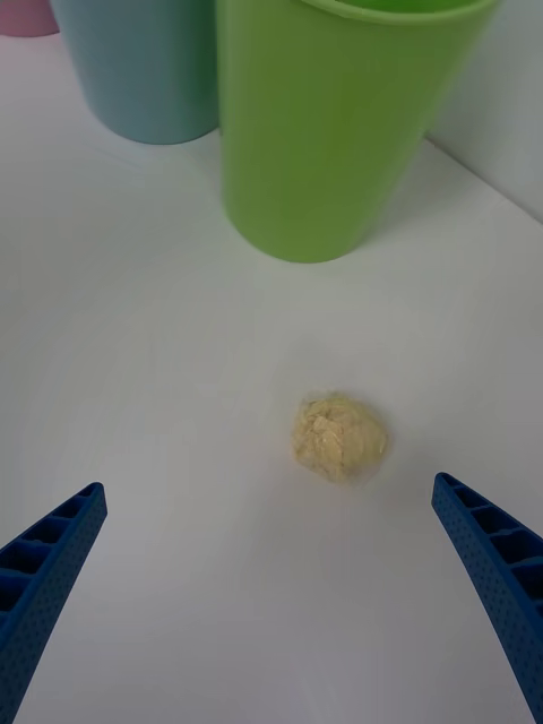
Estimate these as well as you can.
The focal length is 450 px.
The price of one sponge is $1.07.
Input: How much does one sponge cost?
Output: One sponge costs $1.07.
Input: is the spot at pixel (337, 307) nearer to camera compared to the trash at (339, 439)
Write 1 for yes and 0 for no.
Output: 0
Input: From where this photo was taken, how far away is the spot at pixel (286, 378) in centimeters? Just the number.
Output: 36.3
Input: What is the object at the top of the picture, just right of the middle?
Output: A green cup-like container
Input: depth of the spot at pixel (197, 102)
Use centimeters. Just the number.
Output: 39.2
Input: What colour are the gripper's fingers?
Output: The gripper's fingers are blue.
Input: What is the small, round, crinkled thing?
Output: It is a small crumpled lump, like a wadded-up ball.
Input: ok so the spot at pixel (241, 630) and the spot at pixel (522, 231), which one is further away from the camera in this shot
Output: spot at pixel (522, 231)
